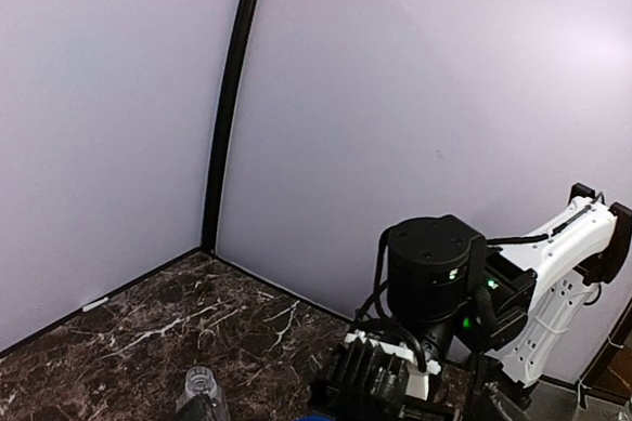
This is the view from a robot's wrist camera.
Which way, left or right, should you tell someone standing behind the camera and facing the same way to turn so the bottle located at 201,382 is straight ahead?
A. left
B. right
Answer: A. left
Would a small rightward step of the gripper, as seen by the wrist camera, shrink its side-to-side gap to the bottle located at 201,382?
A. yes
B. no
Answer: B. no
